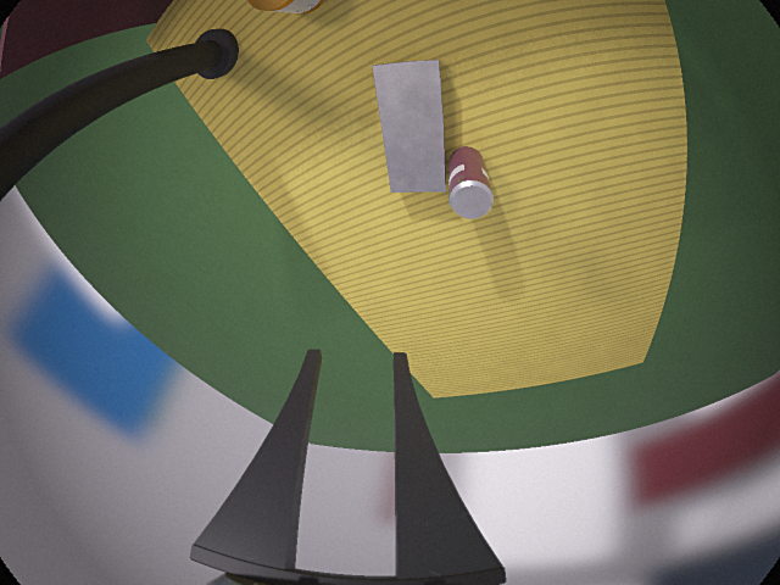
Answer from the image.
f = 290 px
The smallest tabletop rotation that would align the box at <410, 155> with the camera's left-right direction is 83°.
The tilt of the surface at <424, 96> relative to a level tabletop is 0°.
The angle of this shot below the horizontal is 42°.
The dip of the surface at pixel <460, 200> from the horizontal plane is 1°.
